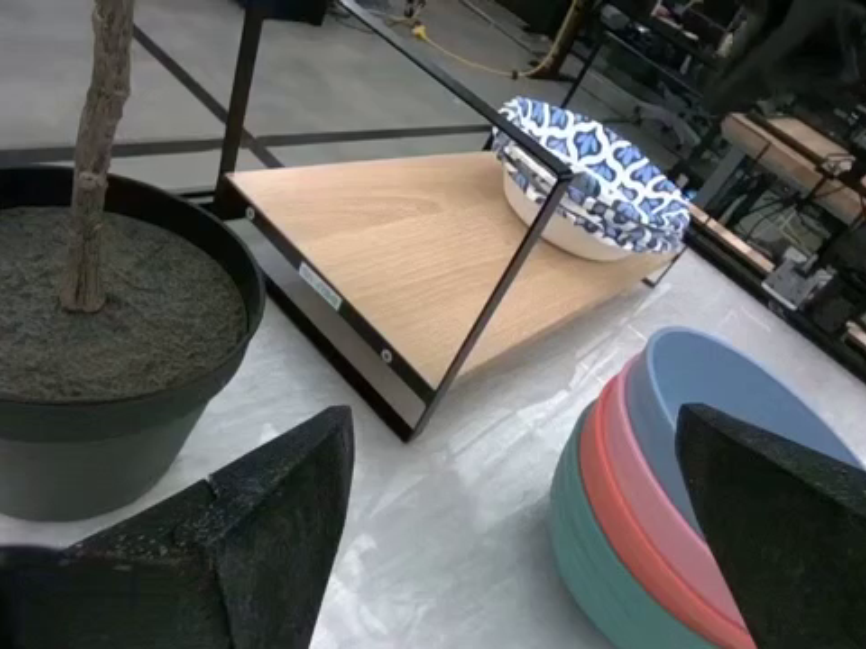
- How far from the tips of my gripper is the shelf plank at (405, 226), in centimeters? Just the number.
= 29.3
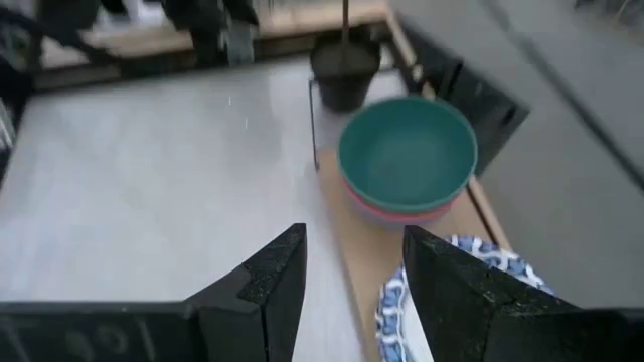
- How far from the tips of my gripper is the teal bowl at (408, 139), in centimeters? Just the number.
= 34.9
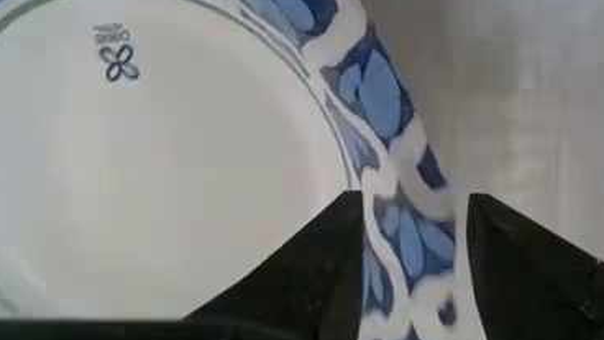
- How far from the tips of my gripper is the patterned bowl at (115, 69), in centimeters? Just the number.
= 7.9
